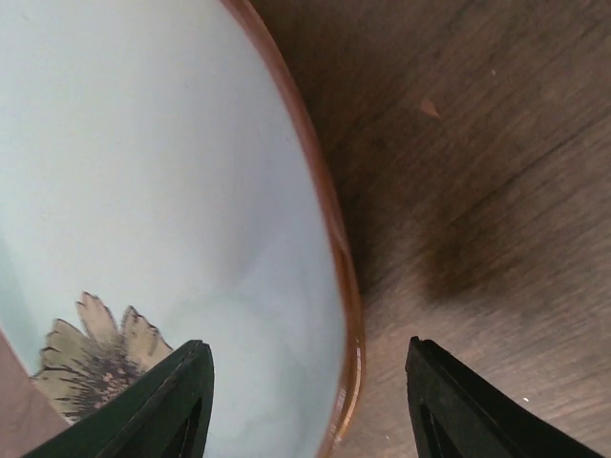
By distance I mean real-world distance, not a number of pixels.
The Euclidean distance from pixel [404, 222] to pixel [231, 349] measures 7.9 centimeters.
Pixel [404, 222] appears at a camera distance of 10.4 centimeters.
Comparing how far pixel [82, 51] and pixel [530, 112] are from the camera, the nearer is pixel [530, 112].
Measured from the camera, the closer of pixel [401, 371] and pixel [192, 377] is pixel [192, 377].
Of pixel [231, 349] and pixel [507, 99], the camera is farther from pixel [231, 349].
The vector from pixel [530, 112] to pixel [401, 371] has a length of 8.2 centimeters.
